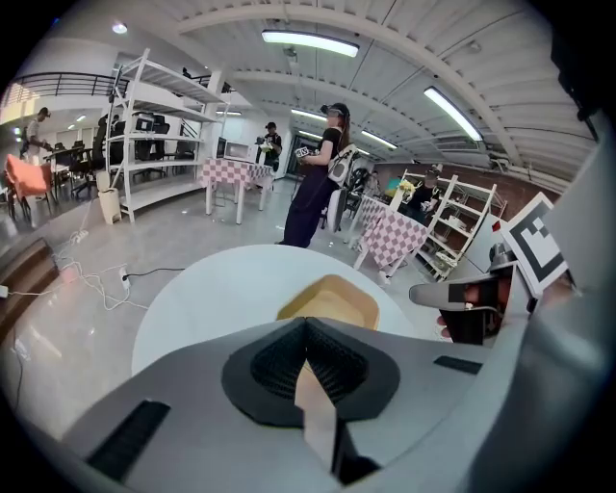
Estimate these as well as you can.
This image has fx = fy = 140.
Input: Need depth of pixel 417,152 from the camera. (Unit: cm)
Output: 345.6 cm
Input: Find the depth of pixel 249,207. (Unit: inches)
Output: 93.3 in
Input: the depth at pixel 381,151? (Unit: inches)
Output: 183.8 in
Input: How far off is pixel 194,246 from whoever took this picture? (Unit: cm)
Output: 119.1 cm
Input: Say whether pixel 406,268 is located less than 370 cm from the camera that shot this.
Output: yes
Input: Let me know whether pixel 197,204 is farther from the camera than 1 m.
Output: yes
